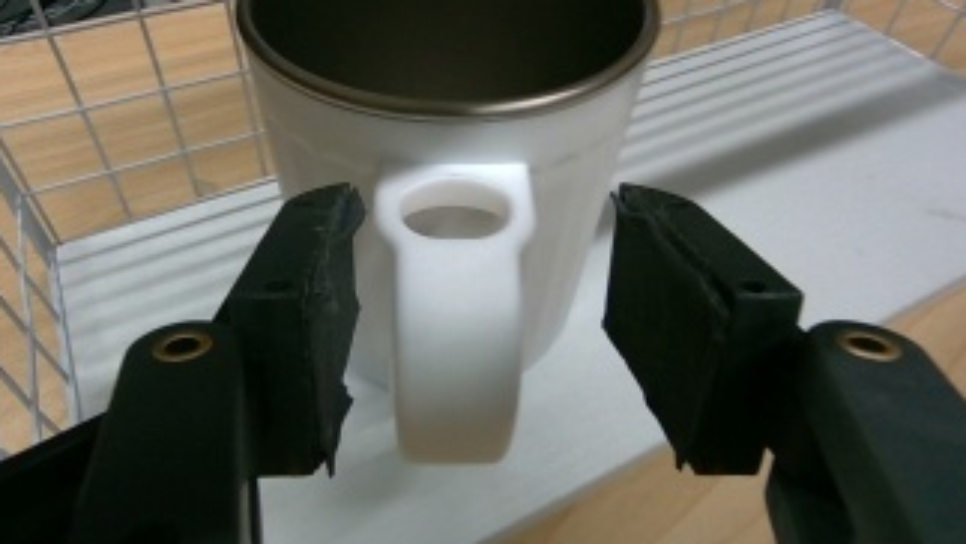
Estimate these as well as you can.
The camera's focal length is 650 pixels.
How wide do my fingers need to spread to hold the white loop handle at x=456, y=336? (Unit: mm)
17 millimeters

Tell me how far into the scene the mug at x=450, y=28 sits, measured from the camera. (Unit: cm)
17.7 centimeters

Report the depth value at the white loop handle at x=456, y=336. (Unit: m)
0.093 meters

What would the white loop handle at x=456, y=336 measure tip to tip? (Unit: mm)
49 millimeters

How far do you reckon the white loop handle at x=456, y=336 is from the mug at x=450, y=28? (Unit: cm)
11.2 centimeters

